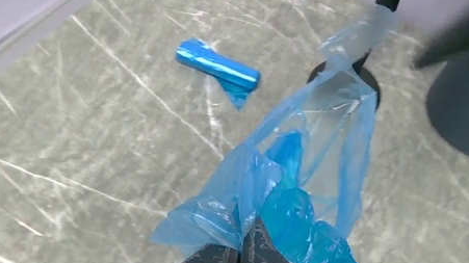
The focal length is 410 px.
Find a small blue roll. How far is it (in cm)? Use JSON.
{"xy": [239, 79], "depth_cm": 56.2}
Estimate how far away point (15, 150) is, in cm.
47.9
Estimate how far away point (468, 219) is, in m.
0.53
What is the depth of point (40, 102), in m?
0.51
